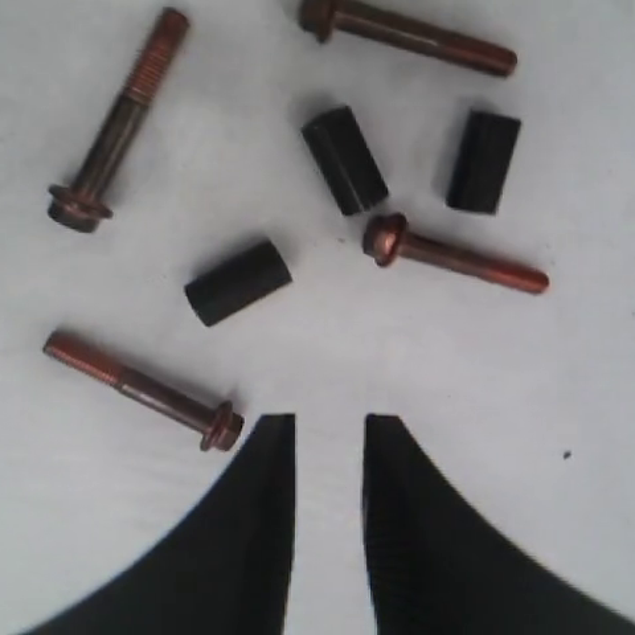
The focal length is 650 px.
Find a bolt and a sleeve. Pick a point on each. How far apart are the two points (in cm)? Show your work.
Bolt: pixel (146, 389), depth ~ 24.0 cm
Sleeve: pixel (238, 281), depth ~ 22.7 cm
Gap in the image plane ~ 5.3 cm
Depth gap = 24.0 - 22.7 = 1.3 cm
Total distance = sqrt(gap in the image plane**2 + depth gap**2) = sqrt(5.3**2 + 1.3**2) = 5.5 cm
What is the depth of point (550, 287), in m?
0.272
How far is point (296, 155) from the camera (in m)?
0.251
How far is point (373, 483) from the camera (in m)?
0.102
